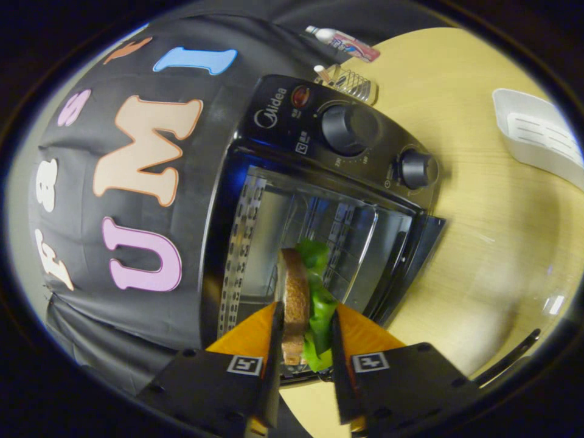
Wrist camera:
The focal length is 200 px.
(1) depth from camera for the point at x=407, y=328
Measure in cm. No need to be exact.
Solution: 16 centimeters
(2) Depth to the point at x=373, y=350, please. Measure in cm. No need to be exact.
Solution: 7 centimeters
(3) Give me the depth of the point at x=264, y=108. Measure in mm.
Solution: 90 millimeters
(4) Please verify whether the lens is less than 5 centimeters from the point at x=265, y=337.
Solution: no
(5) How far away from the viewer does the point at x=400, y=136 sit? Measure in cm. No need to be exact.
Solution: 12 centimeters
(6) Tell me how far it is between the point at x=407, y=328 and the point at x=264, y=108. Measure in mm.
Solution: 256 millimeters
